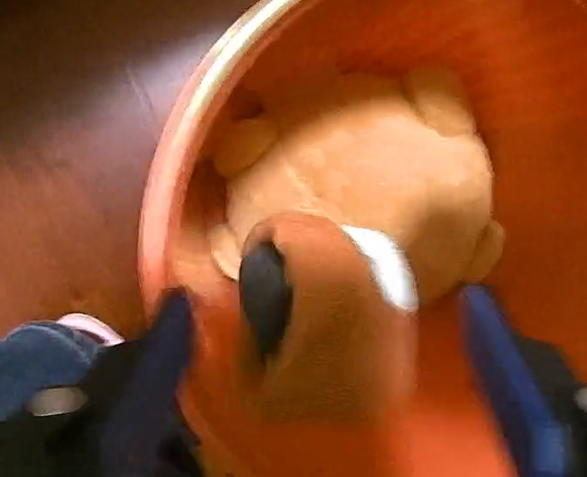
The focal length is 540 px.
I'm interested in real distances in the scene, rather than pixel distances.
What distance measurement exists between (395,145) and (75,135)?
25.1cm

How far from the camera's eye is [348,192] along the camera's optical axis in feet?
1.027

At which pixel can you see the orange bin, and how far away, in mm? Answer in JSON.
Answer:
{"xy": [581, 298], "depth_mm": 273}

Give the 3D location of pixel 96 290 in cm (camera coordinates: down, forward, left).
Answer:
(4.5, 41.7, 16.0)

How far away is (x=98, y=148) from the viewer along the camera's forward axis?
402 mm

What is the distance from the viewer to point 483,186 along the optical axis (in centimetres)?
33.2

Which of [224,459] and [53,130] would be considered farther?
[53,130]

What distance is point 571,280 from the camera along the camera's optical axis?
28.3 centimetres

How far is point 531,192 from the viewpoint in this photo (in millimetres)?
316

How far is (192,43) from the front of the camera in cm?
40.5

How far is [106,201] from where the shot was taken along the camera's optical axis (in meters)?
0.409

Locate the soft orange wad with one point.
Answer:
(318, 298)

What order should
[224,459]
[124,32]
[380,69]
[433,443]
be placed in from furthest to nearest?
[124,32], [380,69], [433,443], [224,459]

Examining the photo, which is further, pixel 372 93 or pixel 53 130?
pixel 53 130

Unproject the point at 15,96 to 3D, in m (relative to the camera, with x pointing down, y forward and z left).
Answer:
(-0.107, 0.383, 0.227)

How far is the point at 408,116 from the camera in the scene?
0.312 meters

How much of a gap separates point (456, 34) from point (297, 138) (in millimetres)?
109

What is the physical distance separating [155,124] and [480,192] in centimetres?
25.0

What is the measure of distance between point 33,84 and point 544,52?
36.9cm
